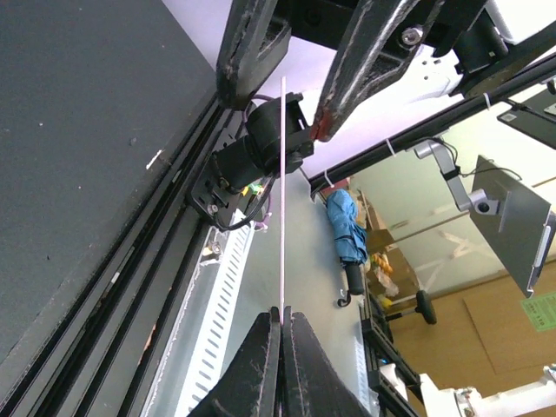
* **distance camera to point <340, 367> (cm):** 57.7
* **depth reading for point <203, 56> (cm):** 66.7
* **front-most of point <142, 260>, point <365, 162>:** point <142, 260>
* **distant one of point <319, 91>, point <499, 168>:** point <499, 168>
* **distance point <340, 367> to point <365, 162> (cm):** 45.1
